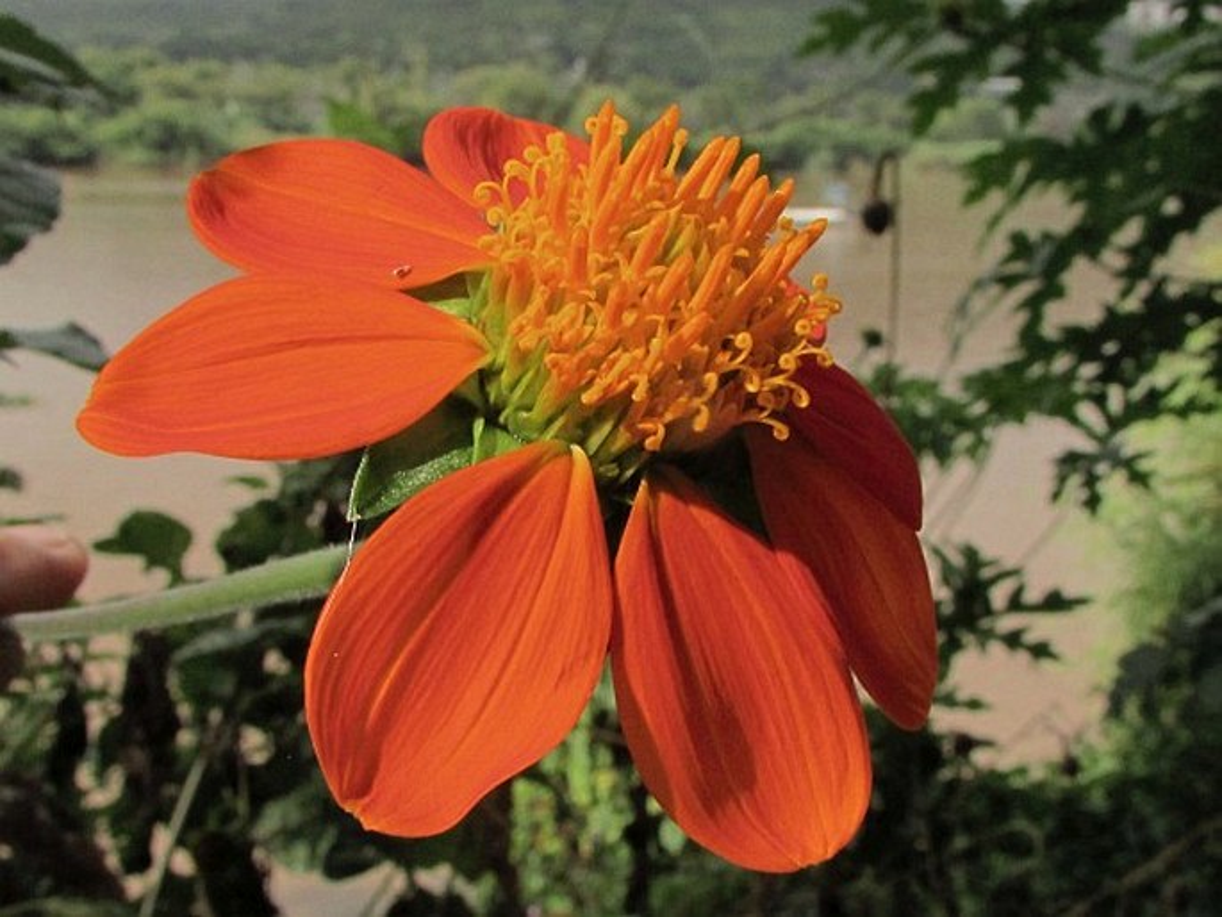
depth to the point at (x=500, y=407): 15.2 cm
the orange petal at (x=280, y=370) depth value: 14.2 cm
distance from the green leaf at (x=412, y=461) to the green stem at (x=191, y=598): 2.0 cm
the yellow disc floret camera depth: 15.4 cm
